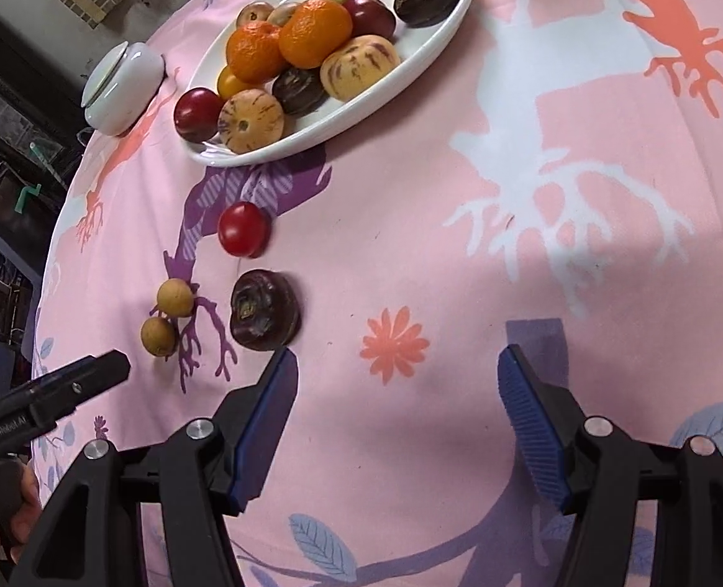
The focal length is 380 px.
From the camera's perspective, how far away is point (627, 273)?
0.124 metres

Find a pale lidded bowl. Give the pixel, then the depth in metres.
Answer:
(122, 86), 0.369 metres

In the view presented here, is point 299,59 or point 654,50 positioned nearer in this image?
point 654,50

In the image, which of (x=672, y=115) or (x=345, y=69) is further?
(x=345, y=69)

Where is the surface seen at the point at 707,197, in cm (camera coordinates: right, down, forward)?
(14.3, -3.6, 10.6)

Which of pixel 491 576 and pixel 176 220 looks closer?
pixel 491 576

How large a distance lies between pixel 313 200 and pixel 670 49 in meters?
0.222

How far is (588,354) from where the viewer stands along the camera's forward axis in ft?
0.420

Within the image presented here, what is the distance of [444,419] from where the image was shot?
0.151m

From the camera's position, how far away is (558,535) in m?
0.115

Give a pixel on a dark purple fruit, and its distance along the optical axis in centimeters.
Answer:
(263, 309), 18.8 centimeters

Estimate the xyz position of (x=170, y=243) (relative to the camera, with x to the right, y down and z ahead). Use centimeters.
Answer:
(-15.4, -3.6, 27.8)

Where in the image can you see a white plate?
(441,20)

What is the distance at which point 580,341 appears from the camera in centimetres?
13.1

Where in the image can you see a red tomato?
(243,228)

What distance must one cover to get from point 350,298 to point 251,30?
7.40 inches

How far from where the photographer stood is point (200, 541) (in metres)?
0.051

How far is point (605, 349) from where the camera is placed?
12.5 centimetres

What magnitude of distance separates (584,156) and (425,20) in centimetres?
14.1

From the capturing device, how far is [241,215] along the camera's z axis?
21.1cm

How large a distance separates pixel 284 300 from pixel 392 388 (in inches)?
2.70
